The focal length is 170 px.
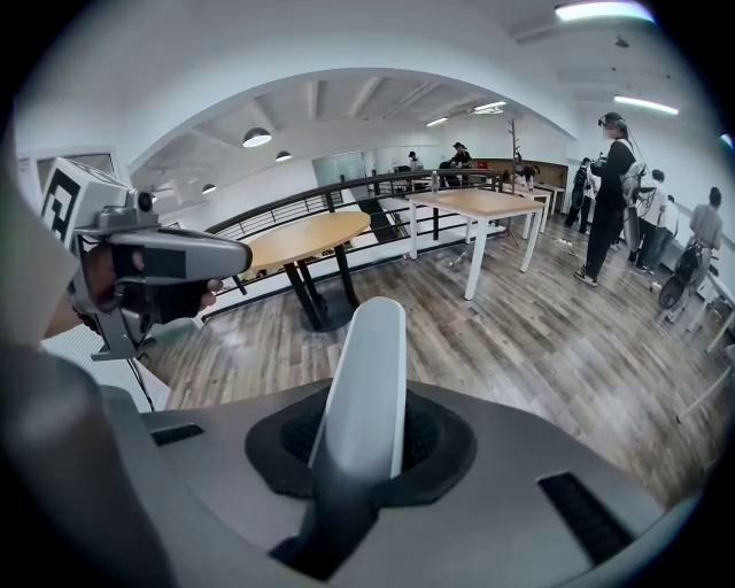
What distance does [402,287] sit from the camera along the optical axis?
1669mm

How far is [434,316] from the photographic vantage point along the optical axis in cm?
130.4

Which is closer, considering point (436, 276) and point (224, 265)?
point (224, 265)

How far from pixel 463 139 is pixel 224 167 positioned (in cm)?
847.6

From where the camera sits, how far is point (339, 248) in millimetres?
1283

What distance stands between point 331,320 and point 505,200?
186.9 centimetres

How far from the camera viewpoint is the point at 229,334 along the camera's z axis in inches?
59.04

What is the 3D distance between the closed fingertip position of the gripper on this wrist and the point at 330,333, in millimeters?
1303

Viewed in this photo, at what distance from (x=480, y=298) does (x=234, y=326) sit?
96.36 inches

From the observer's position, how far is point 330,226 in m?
1.080

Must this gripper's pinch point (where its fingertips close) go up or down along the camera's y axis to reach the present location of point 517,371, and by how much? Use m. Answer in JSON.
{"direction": "down", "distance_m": 0.447}

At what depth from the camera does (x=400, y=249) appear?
2.170 metres

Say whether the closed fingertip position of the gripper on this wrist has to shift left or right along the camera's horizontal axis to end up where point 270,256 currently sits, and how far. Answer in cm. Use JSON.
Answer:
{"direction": "left", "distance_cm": 49.0}

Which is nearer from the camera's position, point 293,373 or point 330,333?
point 293,373

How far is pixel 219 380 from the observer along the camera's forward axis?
1.067 meters

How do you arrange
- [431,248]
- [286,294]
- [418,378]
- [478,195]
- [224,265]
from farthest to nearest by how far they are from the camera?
[431,248] > [286,294] > [478,195] > [418,378] > [224,265]

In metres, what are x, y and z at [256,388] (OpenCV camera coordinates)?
(-0.765, 0.695, 1.006)

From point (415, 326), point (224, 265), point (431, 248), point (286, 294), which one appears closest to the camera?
point (224, 265)

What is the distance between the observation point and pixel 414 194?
1.705 metres

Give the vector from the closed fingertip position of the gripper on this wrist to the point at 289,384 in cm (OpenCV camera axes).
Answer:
(-49.7, 57.7, 91.6)

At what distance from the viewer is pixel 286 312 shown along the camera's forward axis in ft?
5.394

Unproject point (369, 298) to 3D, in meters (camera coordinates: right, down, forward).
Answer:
(0.035, 0.075, 1.624)

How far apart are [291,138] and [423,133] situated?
15.565 feet

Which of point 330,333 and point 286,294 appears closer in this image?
point 330,333

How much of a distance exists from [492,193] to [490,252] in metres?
0.774

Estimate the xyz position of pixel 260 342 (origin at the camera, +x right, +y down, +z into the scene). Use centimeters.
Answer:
(-93.1, 46.7, 136.1)

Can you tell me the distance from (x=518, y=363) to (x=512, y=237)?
2.363 meters
